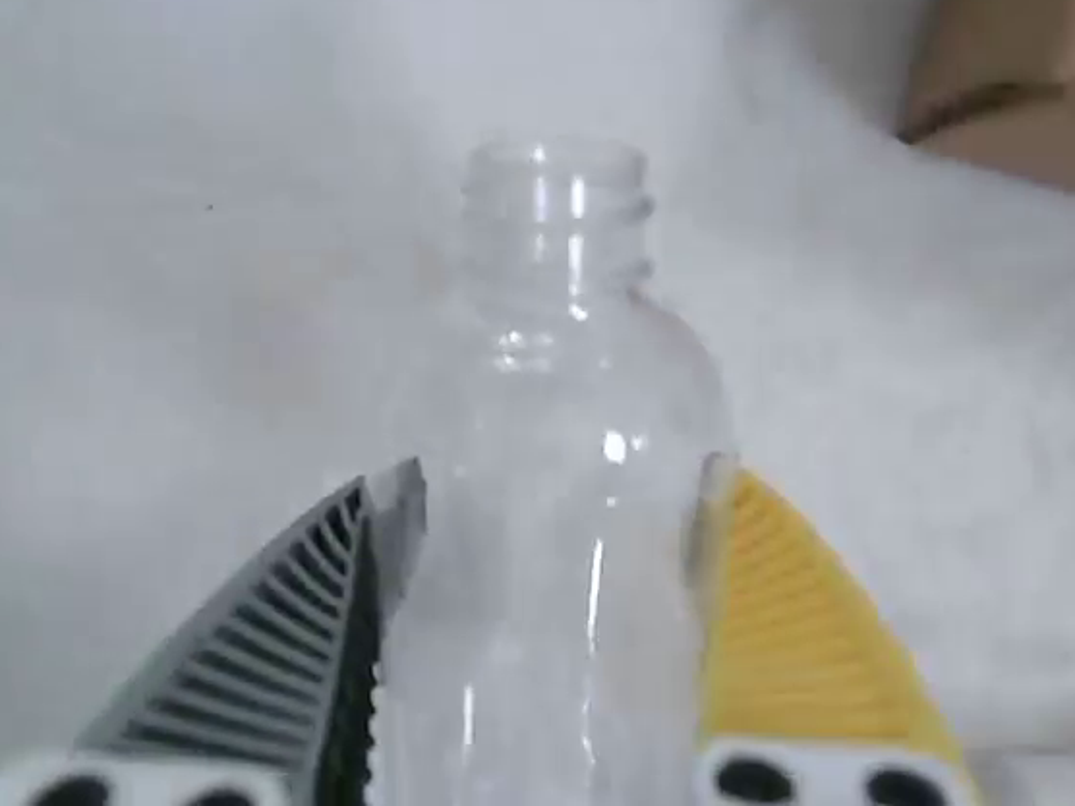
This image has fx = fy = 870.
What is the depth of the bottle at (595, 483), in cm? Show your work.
Physical span ≈ 4.1 cm
Edges: (424, 465), (701, 495)
Apparent span = √((701 - 424)² + (495 - 465)²) = 279 px
Distance from the camera = focal length × physical span / apparent span = 870 × 4.1 / 279 = 12.8 cm
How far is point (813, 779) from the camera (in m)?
0.093
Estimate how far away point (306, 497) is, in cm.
18.3
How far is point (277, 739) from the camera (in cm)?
10.2
